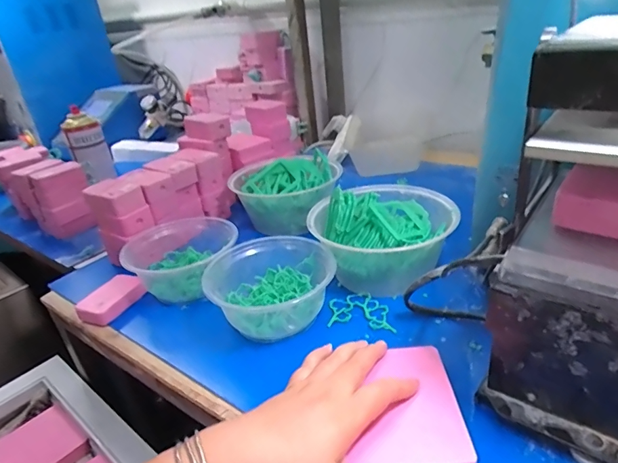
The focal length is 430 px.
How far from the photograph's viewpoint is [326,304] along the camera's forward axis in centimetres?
47.2

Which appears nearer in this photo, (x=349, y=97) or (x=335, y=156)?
(x=335, y=156)

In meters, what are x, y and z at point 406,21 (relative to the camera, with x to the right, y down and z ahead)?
(0.187, -0.404, 0.832)

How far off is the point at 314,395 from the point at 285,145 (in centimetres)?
55.4

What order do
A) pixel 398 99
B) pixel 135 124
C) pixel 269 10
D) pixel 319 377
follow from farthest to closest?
pixel 135 124 > pixel 269 10 > pixel 398 99 > pixel 319 377

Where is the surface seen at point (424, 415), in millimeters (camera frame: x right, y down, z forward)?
(83, 133, 313)

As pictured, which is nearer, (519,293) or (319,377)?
(519,293)

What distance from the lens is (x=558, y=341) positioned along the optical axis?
279mm

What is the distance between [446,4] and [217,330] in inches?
26.46

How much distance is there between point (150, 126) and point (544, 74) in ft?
3.455

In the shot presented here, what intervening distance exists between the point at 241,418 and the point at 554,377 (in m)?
0.217

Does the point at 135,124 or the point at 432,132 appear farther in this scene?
the point at 135,124

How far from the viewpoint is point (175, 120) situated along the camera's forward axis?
46.78 inches

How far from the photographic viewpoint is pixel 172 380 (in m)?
0.401

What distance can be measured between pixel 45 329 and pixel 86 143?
13.25 inches

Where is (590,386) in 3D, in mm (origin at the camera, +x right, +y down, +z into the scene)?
(185, 102, 285)

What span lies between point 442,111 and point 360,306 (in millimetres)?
548

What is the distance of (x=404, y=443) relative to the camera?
11.69 inches

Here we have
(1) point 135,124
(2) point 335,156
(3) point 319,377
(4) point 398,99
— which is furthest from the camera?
(1) point 135,124

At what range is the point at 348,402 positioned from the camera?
302mm

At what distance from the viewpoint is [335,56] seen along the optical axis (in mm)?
934

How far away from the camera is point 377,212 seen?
465 mm

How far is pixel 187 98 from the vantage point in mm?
1173
